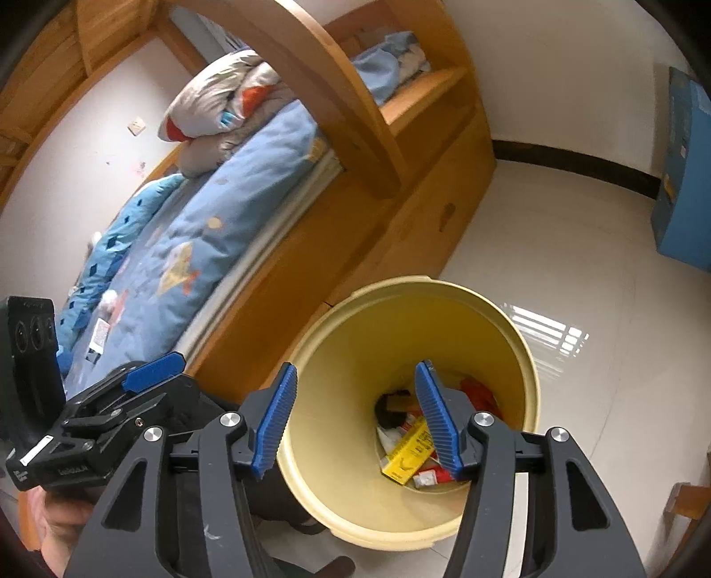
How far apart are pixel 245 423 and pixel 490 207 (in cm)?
77.9

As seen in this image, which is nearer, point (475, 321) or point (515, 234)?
point (475, 321)

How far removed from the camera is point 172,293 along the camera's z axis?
318mm

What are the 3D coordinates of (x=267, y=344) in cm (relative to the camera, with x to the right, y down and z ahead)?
(-12.3, 6.4, 36.9)

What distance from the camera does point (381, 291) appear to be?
32.5 cm

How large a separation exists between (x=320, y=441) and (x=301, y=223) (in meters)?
0.297

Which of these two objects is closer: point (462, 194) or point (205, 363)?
point (205, 363)

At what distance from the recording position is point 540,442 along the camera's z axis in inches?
2.60

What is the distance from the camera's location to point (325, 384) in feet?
1.176

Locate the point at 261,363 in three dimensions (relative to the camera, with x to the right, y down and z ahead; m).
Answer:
(-0.133, 0.094, 0.372)

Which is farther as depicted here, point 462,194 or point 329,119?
point 462,194

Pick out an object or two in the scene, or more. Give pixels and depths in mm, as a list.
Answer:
- quilt [159, 296]: 336 mm

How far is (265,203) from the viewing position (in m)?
0.334

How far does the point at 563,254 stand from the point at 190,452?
70.8 cm

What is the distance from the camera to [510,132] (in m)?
0.628

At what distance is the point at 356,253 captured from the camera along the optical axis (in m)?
0.431

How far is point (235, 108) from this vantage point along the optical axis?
0.536 m

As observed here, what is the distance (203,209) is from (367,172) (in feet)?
0.971
